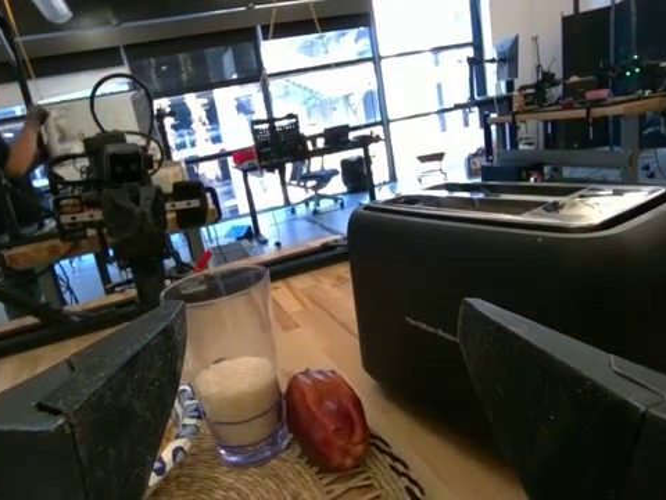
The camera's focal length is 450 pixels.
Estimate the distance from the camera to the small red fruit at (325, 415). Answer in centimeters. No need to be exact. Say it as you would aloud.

thirty-three centimetres

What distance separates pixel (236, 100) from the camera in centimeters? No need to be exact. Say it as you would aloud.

four hundred fourteen centimetres

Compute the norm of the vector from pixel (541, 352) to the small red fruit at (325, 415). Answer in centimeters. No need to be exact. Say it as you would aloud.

twenty-seven centimetres

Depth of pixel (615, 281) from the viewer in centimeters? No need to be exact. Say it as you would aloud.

twenty-three centimetres

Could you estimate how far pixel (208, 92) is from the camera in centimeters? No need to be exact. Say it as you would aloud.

four hundred four centimetres

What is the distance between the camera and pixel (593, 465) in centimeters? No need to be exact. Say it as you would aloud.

seven centimetres

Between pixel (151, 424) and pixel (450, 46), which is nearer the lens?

pixel (151, 424)

